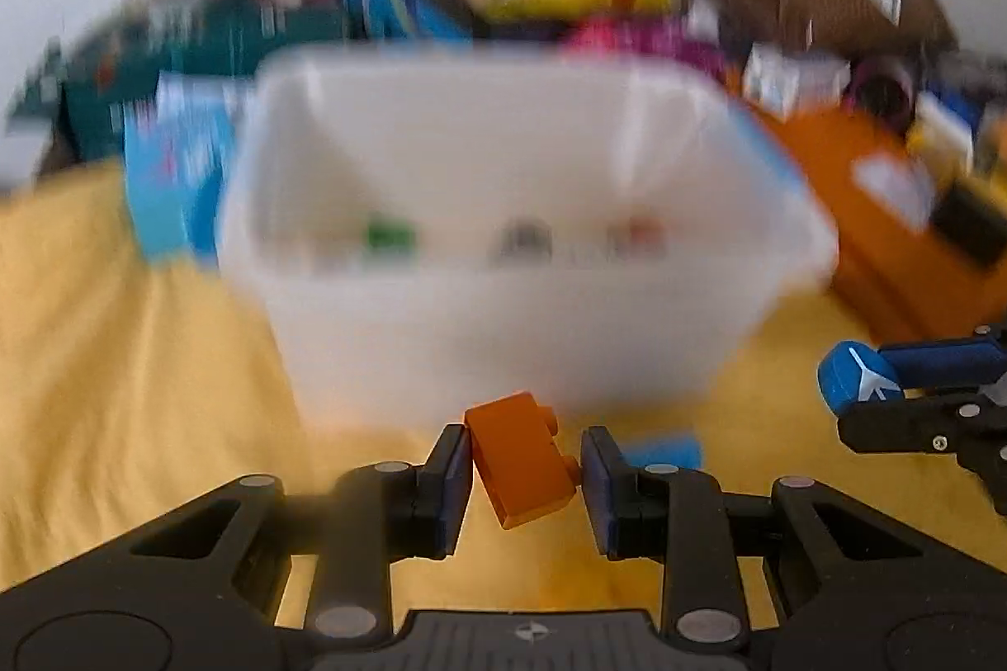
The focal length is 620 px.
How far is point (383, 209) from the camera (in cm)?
39.9
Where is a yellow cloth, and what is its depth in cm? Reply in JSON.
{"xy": [114, 360], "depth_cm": 31.0}
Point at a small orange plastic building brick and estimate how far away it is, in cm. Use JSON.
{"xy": [524, 459], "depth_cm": 14.9}
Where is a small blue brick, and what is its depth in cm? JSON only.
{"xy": [663, 448], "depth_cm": 31.4}
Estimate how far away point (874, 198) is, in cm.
41.2
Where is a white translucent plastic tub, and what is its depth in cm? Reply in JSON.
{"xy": [527, 294], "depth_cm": 24.4}
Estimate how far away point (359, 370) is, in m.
0.268
